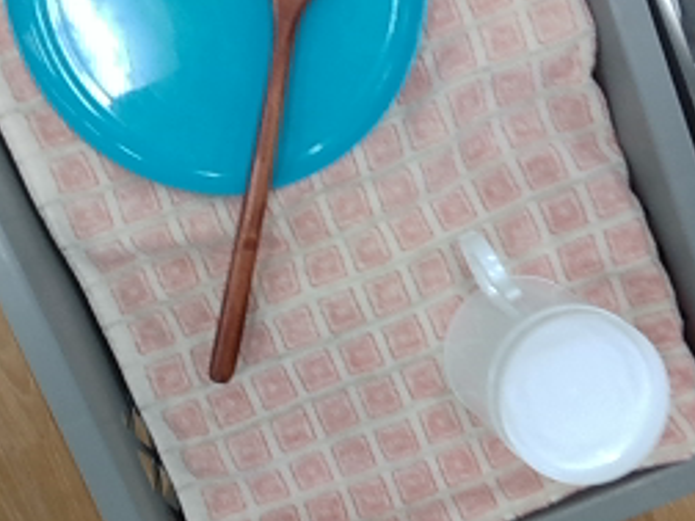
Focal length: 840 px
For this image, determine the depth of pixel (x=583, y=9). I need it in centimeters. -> Roughly 36.3 centimeters from the viewpoint.
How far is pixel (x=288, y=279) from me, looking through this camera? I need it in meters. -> 0.387 meters from the camera.
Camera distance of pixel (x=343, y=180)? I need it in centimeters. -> Its depth is about 38.5 centimeters.
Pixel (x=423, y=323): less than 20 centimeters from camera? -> No.
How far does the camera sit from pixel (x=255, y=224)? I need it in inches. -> It's about 14.5 inches away.
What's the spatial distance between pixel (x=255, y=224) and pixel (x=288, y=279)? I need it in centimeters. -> Around 3.3 centimeters, point to point.
